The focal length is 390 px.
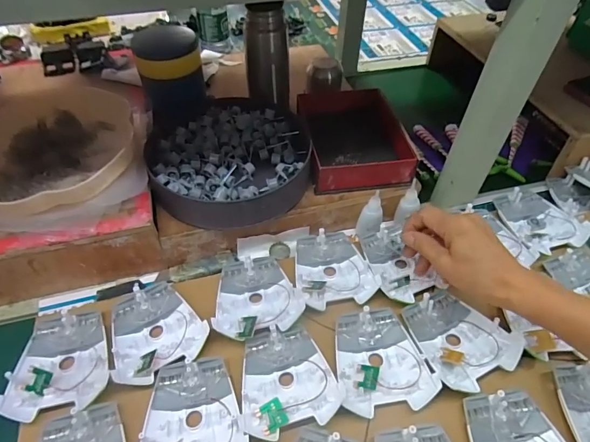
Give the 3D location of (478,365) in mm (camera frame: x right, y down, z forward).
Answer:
(192, 152, 412)

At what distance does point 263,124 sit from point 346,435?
403 mm

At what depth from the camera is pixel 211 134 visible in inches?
22.01

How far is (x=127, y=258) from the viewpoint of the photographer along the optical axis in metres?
0.478

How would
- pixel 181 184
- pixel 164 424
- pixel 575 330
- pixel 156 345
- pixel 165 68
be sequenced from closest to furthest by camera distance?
pixel 575 330, pixel 164 424, pixel 156 345, pixel 181 184, pixel 165 68

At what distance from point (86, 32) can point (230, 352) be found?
86.7cm

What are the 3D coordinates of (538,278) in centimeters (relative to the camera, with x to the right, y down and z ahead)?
(22.7, 5.3, 36.6)

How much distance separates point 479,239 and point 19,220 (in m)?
0.489

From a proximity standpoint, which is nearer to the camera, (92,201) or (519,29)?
(519,29)

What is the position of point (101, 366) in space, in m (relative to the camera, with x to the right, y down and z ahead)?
(-0.198, 0.148, 0.401)

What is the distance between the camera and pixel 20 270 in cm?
44.0

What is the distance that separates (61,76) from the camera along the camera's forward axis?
2.138 feet

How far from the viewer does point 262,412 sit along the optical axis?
37.4cm

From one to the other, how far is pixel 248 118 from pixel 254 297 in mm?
257

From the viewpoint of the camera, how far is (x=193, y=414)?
1.278 ft

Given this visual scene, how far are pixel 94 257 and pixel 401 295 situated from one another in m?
0.363

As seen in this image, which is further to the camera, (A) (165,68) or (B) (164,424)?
(A) (165,68)

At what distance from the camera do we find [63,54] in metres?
0.672

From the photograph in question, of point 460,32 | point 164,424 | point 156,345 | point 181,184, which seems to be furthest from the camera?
point 460,32

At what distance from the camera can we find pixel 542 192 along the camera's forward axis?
60.4cm

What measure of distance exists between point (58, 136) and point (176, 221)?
201 mm

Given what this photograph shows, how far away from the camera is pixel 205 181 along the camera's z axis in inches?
19.77
